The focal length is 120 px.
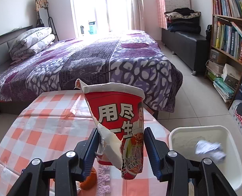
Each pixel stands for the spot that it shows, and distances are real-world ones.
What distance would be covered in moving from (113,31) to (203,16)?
1.753 metres

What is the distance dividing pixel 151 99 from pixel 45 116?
438mm

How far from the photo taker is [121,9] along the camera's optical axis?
197.4cm

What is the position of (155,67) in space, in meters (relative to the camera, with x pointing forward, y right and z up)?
(0.487, 0.146, 0.128)

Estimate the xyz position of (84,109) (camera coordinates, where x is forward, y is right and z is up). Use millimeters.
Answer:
(403, -123, -41)

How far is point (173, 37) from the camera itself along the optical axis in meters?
1.453

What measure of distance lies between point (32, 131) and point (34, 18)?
2.563m

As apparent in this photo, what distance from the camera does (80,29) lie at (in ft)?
7.603

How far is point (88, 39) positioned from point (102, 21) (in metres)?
1.271

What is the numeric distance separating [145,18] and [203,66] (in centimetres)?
159.7

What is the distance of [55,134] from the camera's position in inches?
12.88

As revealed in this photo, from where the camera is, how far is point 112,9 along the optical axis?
77.63 inches

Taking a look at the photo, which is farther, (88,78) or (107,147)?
(88,78)

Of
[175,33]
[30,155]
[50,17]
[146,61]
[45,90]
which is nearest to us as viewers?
[30,155]

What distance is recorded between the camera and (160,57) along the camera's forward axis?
533mm

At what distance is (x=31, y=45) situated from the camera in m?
1.217

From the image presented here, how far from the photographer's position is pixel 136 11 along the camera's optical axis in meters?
1.823

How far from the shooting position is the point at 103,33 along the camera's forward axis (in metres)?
2.285

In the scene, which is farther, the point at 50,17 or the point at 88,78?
the point at 50,17

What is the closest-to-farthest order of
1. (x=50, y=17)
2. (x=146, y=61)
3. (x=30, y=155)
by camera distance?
(x=30, y=155) < (x=146, y=61) < (x=50, y=17)

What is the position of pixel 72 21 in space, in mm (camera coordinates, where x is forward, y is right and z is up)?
(2048, -1014, 1625)

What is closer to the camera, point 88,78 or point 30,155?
point 30,155

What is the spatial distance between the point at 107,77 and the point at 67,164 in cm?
47.6
